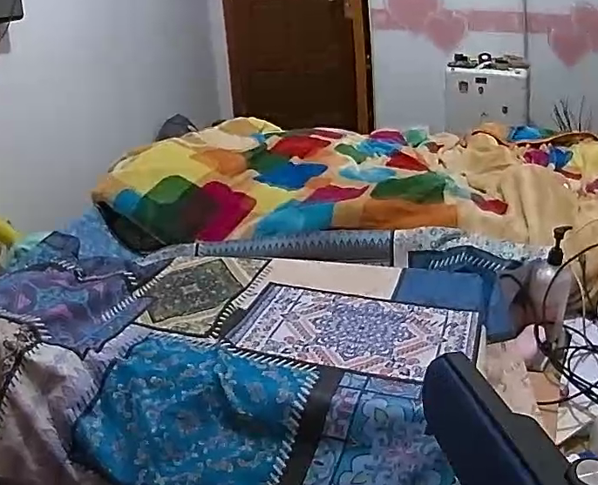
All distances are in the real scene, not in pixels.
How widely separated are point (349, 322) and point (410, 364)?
0.12 metres

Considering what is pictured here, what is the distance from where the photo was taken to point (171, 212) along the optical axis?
111.0 centimetres

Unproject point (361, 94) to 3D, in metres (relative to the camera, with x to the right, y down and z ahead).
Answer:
(0.313, -0.699, 2.506)

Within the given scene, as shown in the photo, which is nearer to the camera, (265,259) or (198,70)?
(265,259)

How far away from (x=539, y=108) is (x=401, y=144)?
1.24 metres

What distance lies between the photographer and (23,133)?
63.89 inches

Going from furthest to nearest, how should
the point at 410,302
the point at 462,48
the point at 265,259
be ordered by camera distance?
the point at 462,48, the point at 265,259, the point at 410,302

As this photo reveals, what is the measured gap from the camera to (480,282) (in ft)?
2.61

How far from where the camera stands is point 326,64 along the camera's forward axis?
308.0cm

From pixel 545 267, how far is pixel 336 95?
2.54m

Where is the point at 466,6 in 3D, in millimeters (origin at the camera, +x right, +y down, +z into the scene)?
(812, -1048, 2223)

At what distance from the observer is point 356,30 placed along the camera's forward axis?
2.38 m

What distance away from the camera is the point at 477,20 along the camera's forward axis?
2.24m

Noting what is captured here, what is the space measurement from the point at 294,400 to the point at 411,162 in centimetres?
89.2

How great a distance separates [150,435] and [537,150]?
4.453ft

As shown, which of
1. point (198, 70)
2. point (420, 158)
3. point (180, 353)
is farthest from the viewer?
point (198, 70)

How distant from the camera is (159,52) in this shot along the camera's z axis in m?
2.53

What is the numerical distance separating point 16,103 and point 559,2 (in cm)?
233.8

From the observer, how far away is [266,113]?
330.3cm

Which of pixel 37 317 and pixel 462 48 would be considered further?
pixel 462 48

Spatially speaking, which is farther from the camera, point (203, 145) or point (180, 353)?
point (203, 145)

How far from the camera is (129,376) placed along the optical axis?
2.041 feet

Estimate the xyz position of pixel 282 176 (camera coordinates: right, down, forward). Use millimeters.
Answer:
(-38, -151, 1231)
